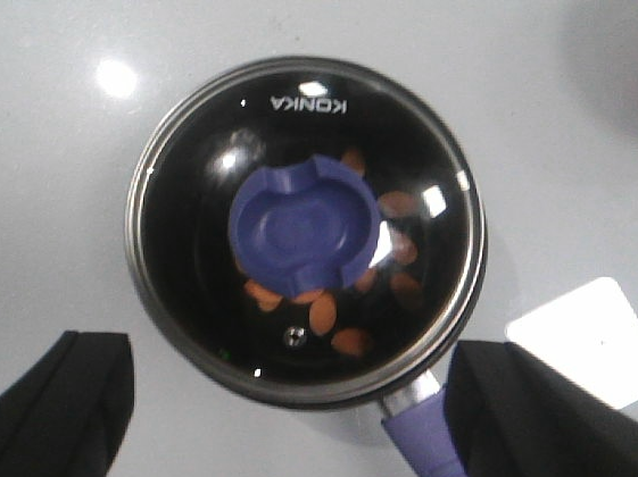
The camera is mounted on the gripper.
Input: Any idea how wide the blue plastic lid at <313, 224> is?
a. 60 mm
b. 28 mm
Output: a
